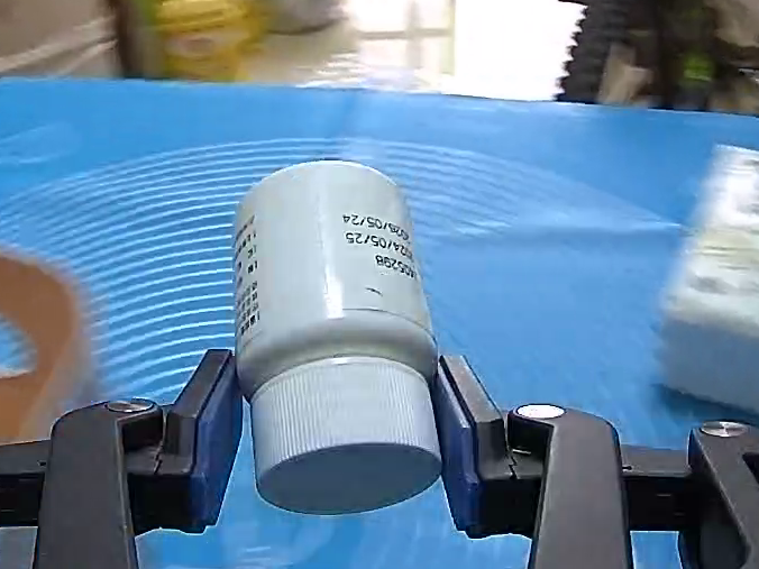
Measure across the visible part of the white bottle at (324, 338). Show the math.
True size ≈ 3.0 cm
Edges: (233, 355), (430, 320)
Size in pixels = sqrt((430 - 233)^2 + (355 - 320)^2) = 200 px
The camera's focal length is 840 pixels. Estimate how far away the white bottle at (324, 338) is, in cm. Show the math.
Distance = focal length * true size / size in pixels = 840 * 3.0 / 200 = 12.6 cm
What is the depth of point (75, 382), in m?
0.217
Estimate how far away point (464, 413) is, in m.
0.109
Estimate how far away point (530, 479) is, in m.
0.093
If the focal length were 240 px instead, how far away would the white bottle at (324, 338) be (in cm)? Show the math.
Distance = focal length * true size / size in pixels = 240 * 3.0 / 200 = 3.6 cm
